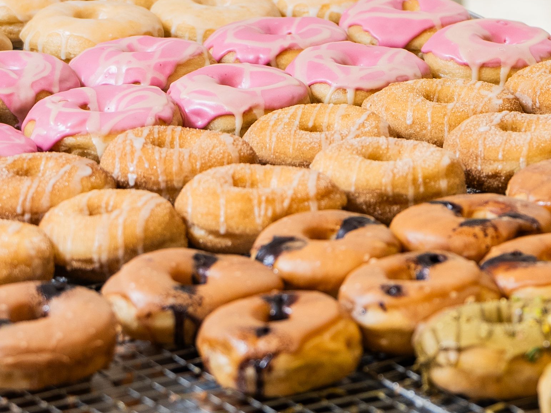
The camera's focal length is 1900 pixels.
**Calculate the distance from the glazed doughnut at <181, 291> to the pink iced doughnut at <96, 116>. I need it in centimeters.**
26.2 centimeters

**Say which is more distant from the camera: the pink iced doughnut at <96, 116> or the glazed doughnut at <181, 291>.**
the pink iced doughnut

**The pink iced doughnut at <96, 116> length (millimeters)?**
96 millimeters

